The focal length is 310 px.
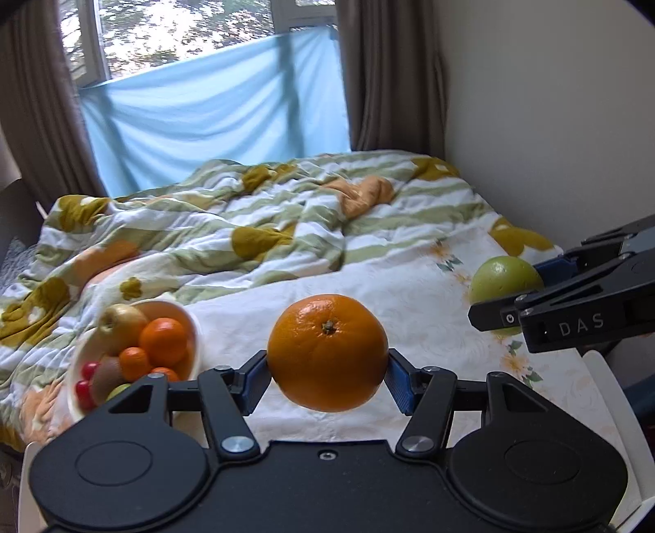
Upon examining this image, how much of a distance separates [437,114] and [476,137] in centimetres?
27.8

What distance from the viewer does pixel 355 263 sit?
2.232ft

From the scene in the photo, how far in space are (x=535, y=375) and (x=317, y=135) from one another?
56.59 inches

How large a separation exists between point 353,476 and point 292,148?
1537 millimetres

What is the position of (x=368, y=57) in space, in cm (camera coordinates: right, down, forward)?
(17.1, -96.0, 100.9)

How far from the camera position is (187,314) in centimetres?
31.7

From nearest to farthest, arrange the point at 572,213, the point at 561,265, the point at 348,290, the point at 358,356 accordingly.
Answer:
the point at 358,356
the point at 561,265
the point at 348,290
the point at 572,213

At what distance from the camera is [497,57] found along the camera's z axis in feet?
2.197

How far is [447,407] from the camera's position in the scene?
0.076 metres

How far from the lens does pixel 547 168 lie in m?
0.670

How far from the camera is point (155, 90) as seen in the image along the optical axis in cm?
103.5

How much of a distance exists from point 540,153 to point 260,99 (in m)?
1.181

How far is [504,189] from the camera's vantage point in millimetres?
909

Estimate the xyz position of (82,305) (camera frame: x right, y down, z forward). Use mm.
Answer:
(-677, 52, 642)

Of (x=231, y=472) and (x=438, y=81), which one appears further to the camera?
(x=438, y=81)

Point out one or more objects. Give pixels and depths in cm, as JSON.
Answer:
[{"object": "filled white fruit bowl", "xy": [195, 328], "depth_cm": 30.1}]

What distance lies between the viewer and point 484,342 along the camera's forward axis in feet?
0.964
